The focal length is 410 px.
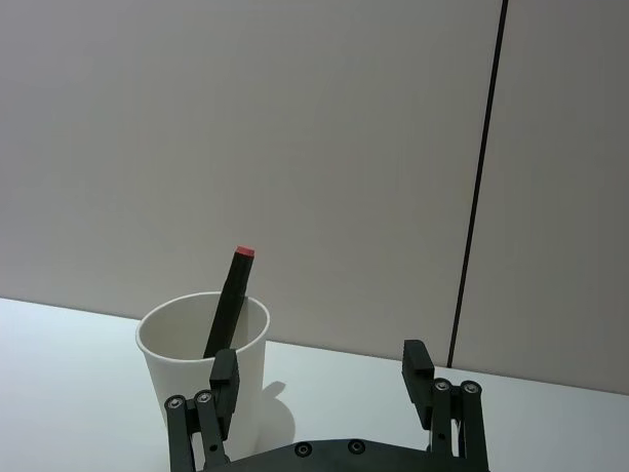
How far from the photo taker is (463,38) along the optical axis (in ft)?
1.003

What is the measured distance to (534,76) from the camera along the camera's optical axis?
30.3 centimetres

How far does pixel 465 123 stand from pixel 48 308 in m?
0.511

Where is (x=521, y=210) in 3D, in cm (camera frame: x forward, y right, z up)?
(33.8, 17.4, 2.1)

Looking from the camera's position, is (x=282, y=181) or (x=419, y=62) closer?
(x=419, y=62)

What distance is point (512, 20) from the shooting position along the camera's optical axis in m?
0.294

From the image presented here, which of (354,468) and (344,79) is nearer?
(354,468)

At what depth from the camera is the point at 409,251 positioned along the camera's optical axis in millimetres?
374

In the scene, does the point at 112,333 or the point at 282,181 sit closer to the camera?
the point at 282,181

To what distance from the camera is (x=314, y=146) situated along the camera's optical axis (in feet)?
1.186

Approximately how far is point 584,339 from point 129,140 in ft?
1.544

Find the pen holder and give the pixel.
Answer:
[182,360]

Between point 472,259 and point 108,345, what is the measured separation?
0.388 m

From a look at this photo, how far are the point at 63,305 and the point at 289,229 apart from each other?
326 mm

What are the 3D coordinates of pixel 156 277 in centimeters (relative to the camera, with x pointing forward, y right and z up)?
(45.5, -17.9, -4.7)

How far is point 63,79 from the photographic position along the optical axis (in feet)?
1.299

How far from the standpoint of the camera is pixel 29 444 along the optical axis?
1.083ft

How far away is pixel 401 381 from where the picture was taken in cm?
38.3
